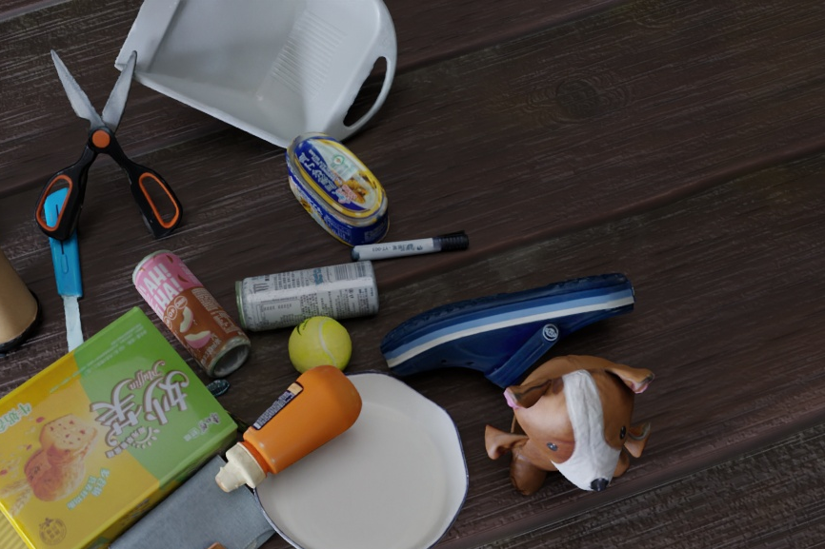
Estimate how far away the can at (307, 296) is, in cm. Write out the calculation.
Opposite edges: (237, 306), (377, 286)
Physical size ≈ 14.9 cm
Size in the image = √((377 − 237)² + (306 − 286)²) = 141 px
Focal length ≈ 870 px
Depth = focal length × physical size ÷ size in the image = 870 × 14.9 ÷ 141 = 91.9 cm
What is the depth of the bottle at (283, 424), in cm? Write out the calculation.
Opposite edges: (216, 482), (358, 391)
Physical size ≈ 15.4 cm
Size in the image = √((358 − 216)² + (482 − 391)²) = 169 px
Depth = focal length × physical size ÷ size in the image = 870 × 15.4 ÷ 169 = 79.3 cm
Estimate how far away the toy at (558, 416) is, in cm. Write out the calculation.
Opposite edges: (484, 429), (648, 429)
Physical size ≈ 14.4 cm
Size in the image = 648 − 484 = 164 px
Depth = focal length × physical size ÷ size in the image = 870 × 14.4 ÷ 164 = 76.4 cm
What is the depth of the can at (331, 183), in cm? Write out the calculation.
Opposite edges: (290, 143), (384, 237)
Physical size ≈ 14.9 cm
Size in the image = √((384 − 290)² + (237 − 143)²) = 133 px
Depth = focal length × physical size ÷ size in the image = 870 × 14.9 ÷ 133 = 97.5 cm
